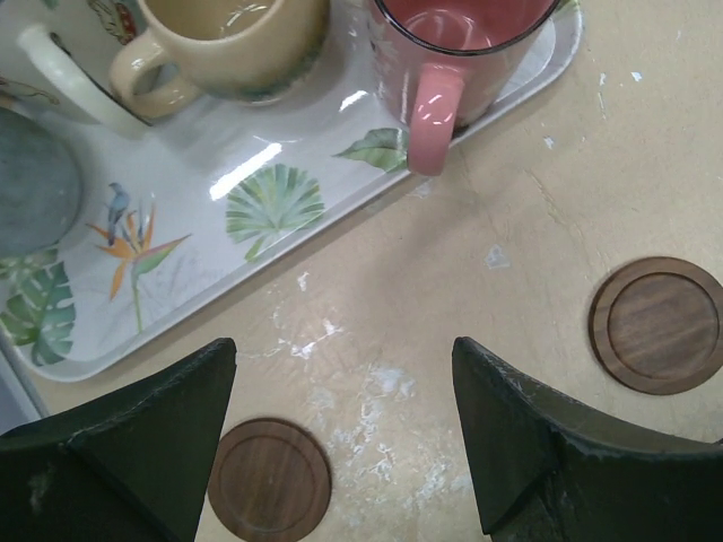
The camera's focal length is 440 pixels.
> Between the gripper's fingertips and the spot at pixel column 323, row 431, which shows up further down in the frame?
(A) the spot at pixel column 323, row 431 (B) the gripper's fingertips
(A) the spot at pixel column 323, row 431
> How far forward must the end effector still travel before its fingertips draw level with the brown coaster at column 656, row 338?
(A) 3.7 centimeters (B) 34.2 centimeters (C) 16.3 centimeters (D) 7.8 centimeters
(D) 7.8 centimeters
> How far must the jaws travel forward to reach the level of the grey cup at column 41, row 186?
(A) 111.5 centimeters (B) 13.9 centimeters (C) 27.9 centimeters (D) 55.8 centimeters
(B) 13.9 centimeters
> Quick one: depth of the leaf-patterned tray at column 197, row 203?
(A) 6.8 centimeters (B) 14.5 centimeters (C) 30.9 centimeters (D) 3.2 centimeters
(C) 30.9 centimeters
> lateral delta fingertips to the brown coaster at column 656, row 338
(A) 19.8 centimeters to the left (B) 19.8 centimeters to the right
(B) 19.8 centimeters to the right
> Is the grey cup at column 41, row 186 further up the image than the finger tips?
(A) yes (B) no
(A) yes
